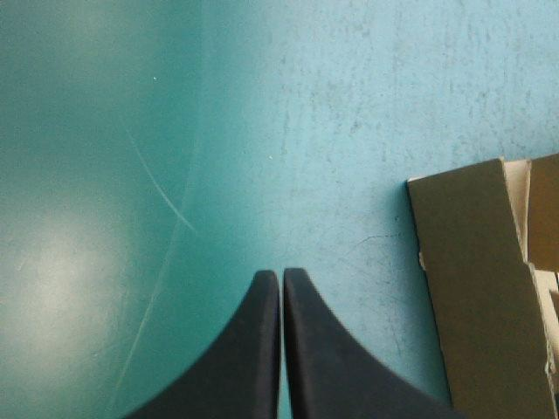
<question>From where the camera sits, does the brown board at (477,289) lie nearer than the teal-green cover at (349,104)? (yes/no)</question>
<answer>Yes</answer>
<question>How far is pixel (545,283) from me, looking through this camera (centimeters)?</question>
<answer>I'd estimate 33.6 cm.</answer>
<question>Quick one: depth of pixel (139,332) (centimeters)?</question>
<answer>Looks like 30.8 cm.</answer>
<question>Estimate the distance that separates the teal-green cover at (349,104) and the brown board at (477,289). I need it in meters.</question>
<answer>Looks like 0.160 m.</answer>
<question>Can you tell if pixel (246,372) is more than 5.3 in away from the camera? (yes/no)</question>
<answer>No</answer>
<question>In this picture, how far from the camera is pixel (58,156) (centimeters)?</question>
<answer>It's about 31.4 cm away.</answer>
